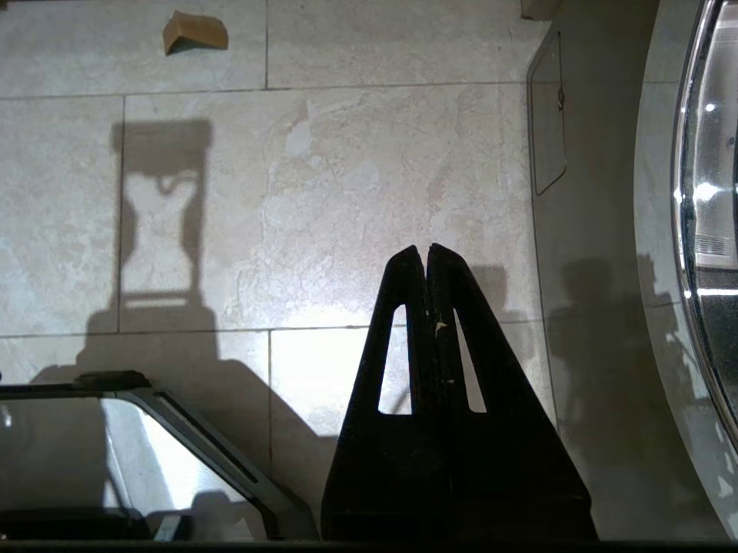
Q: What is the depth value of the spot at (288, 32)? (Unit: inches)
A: About 27.6 in.
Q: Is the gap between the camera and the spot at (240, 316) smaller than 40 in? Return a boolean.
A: True
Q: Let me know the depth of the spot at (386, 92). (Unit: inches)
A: About 27.1 in.
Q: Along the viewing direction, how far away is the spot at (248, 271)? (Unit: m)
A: About 0.671 m.
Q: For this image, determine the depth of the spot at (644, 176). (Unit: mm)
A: About 347 mm.
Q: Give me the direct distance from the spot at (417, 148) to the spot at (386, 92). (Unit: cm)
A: About 9.0 cm.
